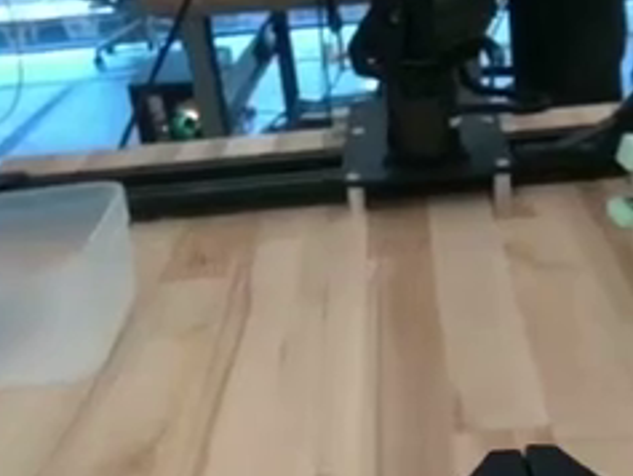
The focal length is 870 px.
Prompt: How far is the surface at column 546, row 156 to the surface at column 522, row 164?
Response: approx. 2 cm

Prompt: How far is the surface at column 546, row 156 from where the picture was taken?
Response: approx. 63 cm

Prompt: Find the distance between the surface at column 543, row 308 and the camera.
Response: approx. 47 cm

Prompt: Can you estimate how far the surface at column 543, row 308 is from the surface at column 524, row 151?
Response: approx. 20 cm

